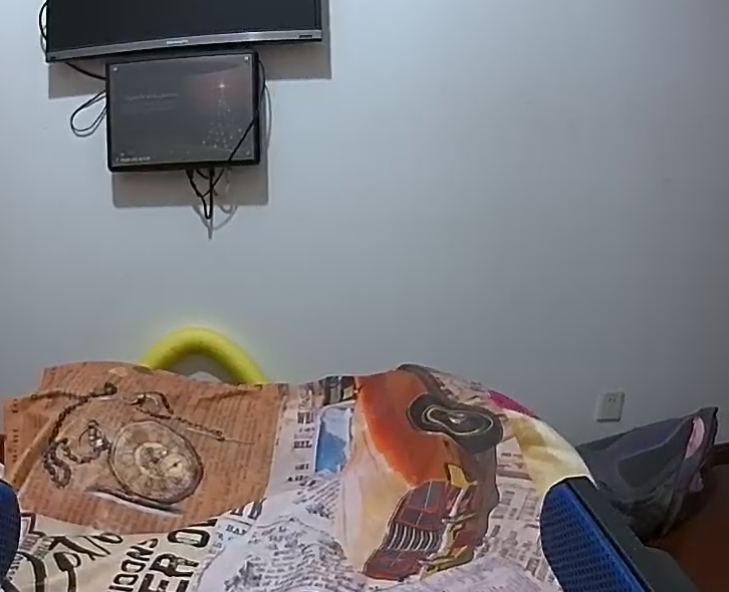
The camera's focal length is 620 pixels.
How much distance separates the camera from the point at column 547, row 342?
approximately 5.7 feet
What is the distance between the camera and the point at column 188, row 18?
approximately 4.6 feet
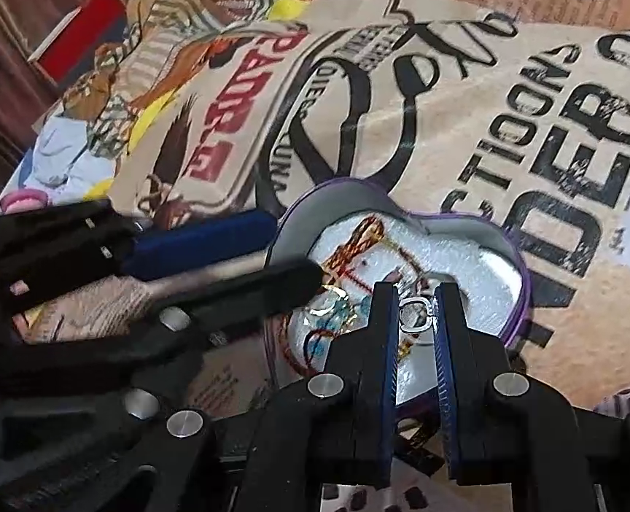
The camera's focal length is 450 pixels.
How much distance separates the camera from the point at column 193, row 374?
approximately 0.4 feet
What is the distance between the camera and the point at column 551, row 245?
approximately 0.5 feet
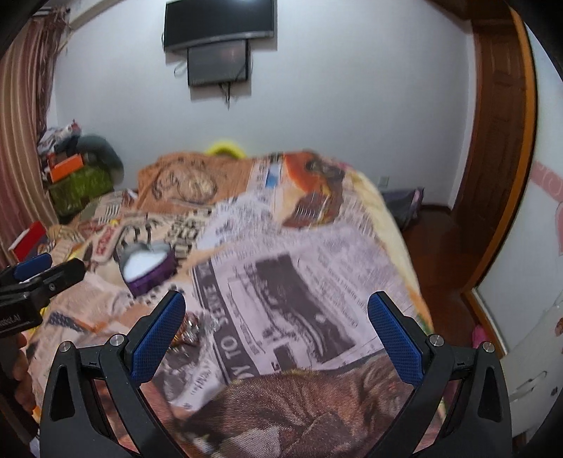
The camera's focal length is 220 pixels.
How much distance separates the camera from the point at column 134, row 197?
approximately 3.0 feet
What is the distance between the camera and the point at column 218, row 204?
approximately 1.6 feet
